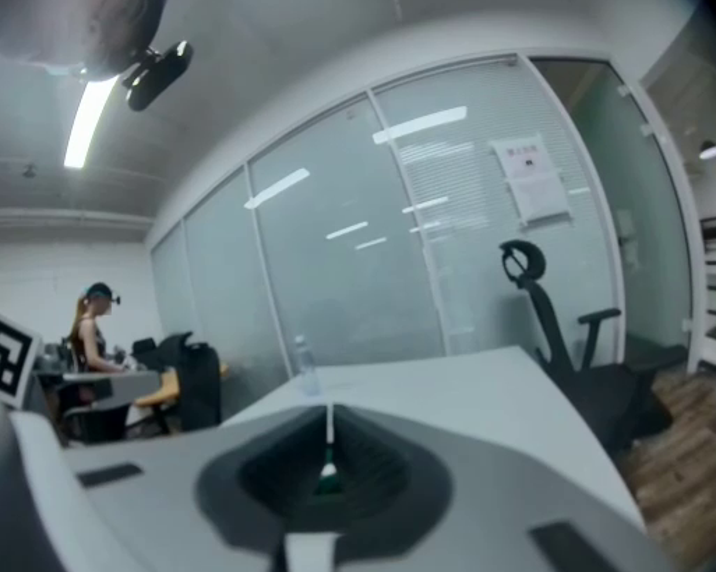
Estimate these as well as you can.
Operator: Depth-wise, which is further back, point (x=464, y=426) or point (x=244, y=154)?
Robot: point (x=244, y=154)
Operator: Point (x=496, y=207) and point (x=230, y=180): which one is nearer to the camera?
Robot: point (x=496, y=207)
Operator: How far from the camera would you say point (x=320, y=218) is? [m] Leave out the unit.
Robot: 1.30
Operator: Guess how far point (x=158, y=222) is from the lens. [m] Leave out the unit.
Robot: 2.10
Operator: Q: distance between point (x=496, y=207) and point (x=464, y=426)? [m] Leave out the unit.
Robot: 1.05
Operator: Report the point-to-point distance between point (x=320, y=218) and point (x=244, y=154). [m] Leave out the unit.
Robot: 1.05
